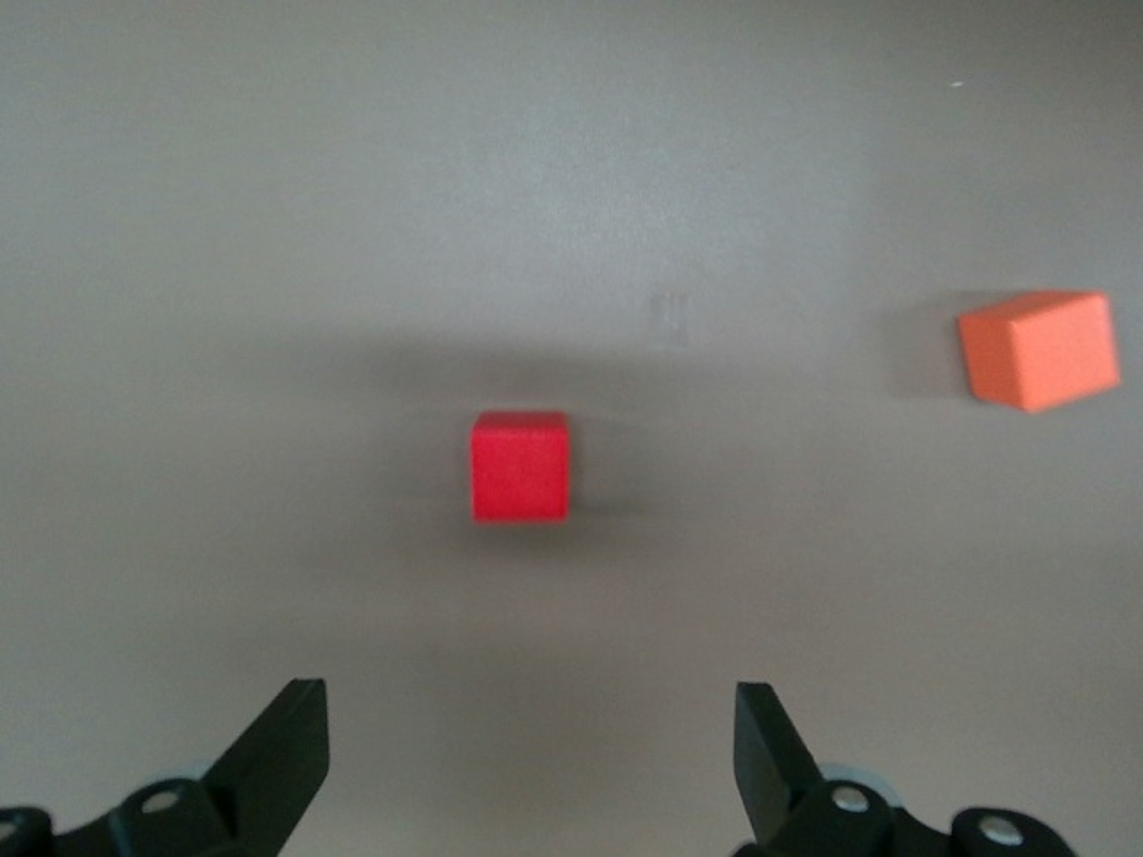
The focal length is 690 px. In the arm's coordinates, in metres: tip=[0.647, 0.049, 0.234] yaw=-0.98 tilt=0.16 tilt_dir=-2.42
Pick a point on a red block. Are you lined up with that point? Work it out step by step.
Red block: at (522, 447)
Going straight down, the gripper lands at: (548, 463)
Gap right in the image: about -0.012 m
Gap up in the image: about 0.008 m
Image right, in the arm's axes = (cos(yaw), sin(yaw)) = (cos(-0.98), sin(-0.98)) = (0.557, -0.830)
Image up, in the arm's axes = (-sin(yaw), cos(yaw)) = (0.830, 0.557)
Move = gap right * image right + gap up * image up = -0.012 * (0.557, -0.830) + 0.008 * (0.830, 0.557) = (0.000, 0.014) m
New position = tip + move = (0.647, 0.049) + (0.000, 0.014) = (0.647, 0.063) m
Length of the move = sqrt(0.000^2 + 0.014^2) = 0.014 m
Lined up (within 0.02 m)? 0.014 < 0.02, so yes
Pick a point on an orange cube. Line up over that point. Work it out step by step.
Orange cube: at (1042, 347)
Going straight down, the gripper lands at: (548, 463)
Gap right in the image: about 0.253 m
Gap up in the image: about 0.053 m
Image right, in the arm's axes = (cos(yaw), sin(yaw)) = (cos(-0.98), sin(-0.98)) = (0.557, -0.830)
Image up, in the arm's axes = (-sin(yaw), cos(yaw)) = (0.830, 0.557)
Move = gap right * image right + gap up * image up = 0.253 * (0.557, -0.830) + 0.053 * (0.830, 0.557) = (0.185, -0.180) m
New position = tip + move = (0.647, 0.049) + (0.185, -0.180) = (0.832, -0.131) m
Length of the move = sqrt(0.185^2 + (-0.180)^2) = 0.258 m
Lined up before moving (within 0.02 m)? 0.258 >= 0.02, so no
